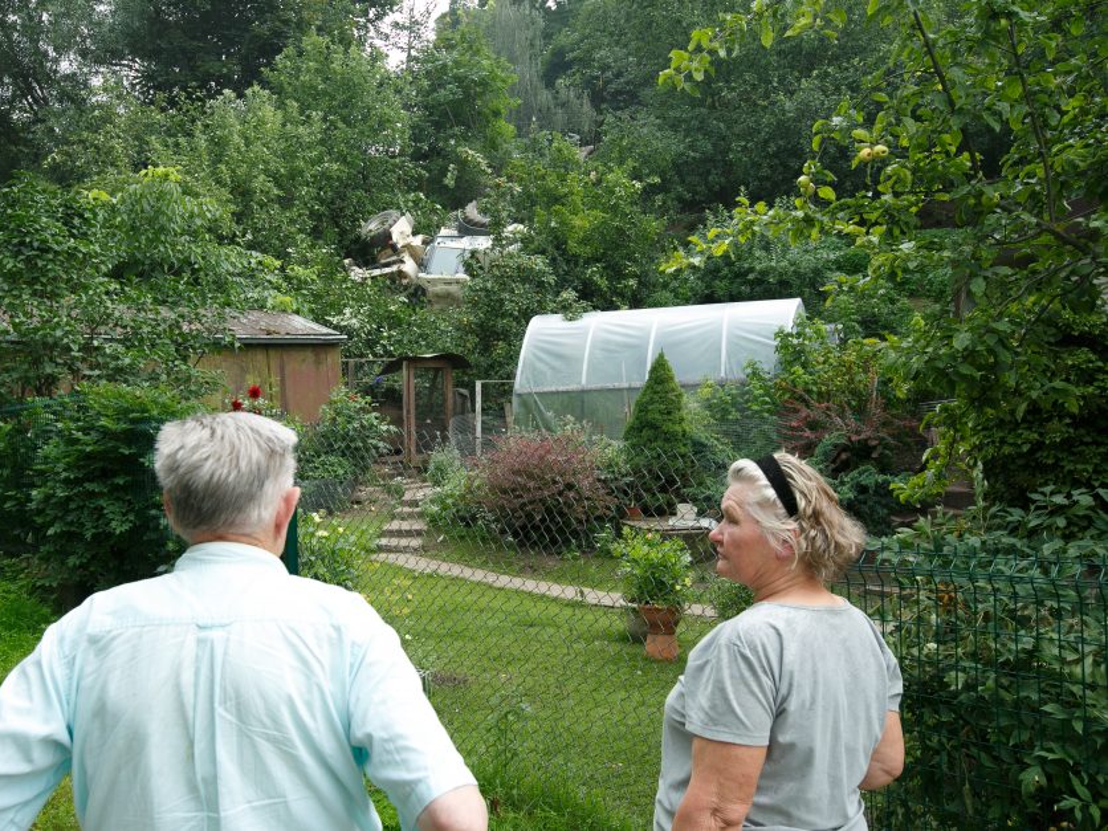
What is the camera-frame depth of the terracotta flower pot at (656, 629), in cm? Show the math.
Opposite edges: (658, 605), (658, 661)
Physical size across the view: about 37.0 cm
Apparent size = 661 - 605 = 56 px
Focal length: about 960 px
Distance from the camera = focal length * physical size / apparent size = 960 * 37.0 / 56 = 634.3 cm
